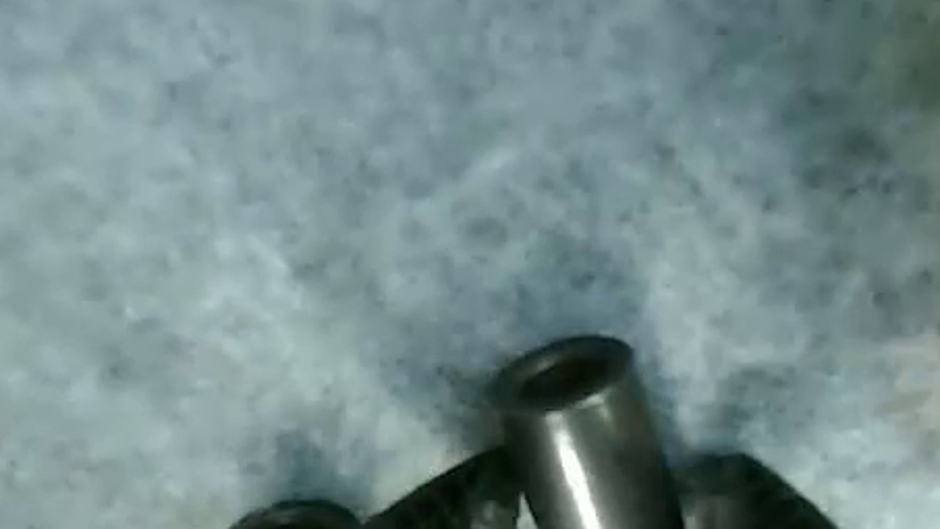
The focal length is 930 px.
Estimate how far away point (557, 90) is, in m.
0.103
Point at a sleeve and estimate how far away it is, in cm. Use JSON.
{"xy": [592, 465], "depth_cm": 10.2}
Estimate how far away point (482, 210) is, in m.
0.109
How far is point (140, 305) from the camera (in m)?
0.115
